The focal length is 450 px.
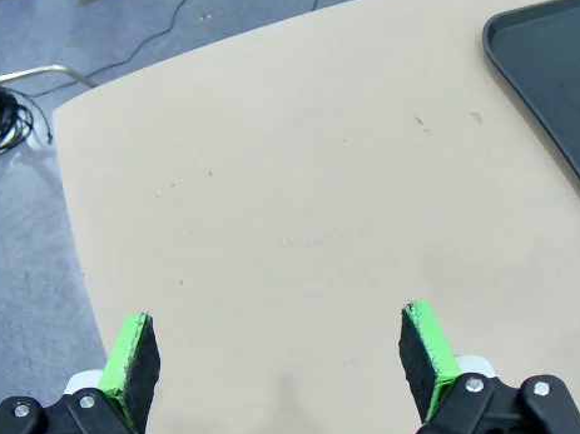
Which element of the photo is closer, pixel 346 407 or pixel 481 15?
pixel 346 407

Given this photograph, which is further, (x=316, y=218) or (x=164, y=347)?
(x=316, y=218)

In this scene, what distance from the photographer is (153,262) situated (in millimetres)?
345

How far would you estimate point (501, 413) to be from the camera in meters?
0.085

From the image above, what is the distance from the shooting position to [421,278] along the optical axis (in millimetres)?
333

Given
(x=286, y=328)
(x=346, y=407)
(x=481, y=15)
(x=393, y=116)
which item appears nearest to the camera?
(x=346, y=407)

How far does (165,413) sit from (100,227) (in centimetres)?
16.0

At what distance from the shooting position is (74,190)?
369mm

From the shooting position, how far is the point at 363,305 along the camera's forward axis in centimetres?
32.8

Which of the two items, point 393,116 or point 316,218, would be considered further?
point 393,116

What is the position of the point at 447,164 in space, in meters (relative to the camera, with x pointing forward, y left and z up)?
(0.369, -0.134, 0.044)

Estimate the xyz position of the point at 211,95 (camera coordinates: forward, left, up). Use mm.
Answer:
(403, 73, 111)

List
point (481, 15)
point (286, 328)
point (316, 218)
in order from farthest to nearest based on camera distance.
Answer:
point (481, 15)
point (316, 218)
point (286, 328)

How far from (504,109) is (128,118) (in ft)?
1.160

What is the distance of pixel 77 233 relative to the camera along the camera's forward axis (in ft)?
1.161

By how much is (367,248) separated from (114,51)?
158.5 cm

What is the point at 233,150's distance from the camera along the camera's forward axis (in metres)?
0.380

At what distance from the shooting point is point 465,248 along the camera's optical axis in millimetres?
341

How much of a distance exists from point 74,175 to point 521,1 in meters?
0.521

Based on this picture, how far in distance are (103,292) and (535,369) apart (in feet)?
1.120

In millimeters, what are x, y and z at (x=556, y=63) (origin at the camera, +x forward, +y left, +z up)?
(407, -285, 162)

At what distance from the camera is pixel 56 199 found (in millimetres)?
1351

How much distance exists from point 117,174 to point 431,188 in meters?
0.268
